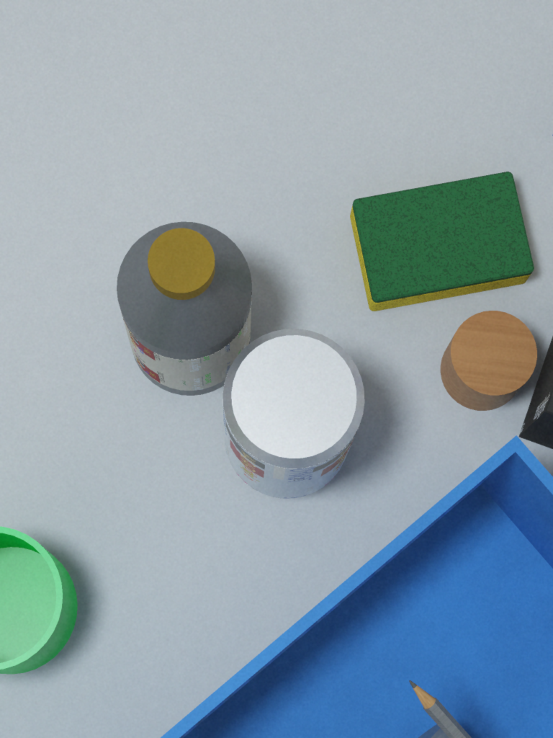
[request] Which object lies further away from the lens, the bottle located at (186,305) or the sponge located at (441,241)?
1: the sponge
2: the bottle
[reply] 1
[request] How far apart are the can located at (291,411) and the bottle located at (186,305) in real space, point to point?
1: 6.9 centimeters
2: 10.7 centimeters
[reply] 1
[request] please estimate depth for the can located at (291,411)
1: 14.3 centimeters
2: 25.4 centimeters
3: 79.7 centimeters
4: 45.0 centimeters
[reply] 3
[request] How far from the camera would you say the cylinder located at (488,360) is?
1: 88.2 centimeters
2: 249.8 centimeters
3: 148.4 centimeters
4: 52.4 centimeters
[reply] 1
